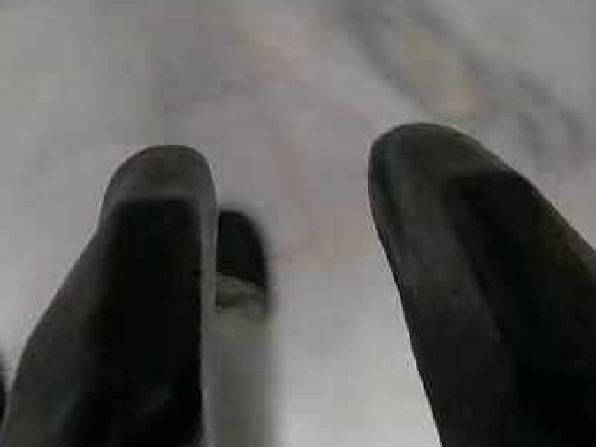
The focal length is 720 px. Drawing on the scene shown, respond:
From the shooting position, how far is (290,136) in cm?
63.8

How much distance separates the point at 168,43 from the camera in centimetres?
62.8

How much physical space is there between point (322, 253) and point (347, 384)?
4.70 inches

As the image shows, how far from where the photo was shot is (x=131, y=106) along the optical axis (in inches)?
24.87

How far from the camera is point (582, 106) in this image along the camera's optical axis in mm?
643

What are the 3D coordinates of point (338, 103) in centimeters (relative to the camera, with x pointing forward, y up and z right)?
(63.7, 10.7, 3.5)

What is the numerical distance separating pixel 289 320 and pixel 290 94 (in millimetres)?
203

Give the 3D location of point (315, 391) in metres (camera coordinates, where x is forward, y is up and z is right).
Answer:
(0.659, -0.151, 0.014)

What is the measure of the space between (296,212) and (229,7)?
0.195 metres

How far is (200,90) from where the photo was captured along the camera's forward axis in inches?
24.90

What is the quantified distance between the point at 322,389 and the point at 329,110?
251 millimetres

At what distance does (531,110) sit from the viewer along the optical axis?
2.108 ft

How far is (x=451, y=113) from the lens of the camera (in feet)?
2.103

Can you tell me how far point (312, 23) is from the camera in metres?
0.631

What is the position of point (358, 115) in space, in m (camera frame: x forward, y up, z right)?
(0.639, 0.096, 0.052)

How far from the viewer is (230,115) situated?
0.635m
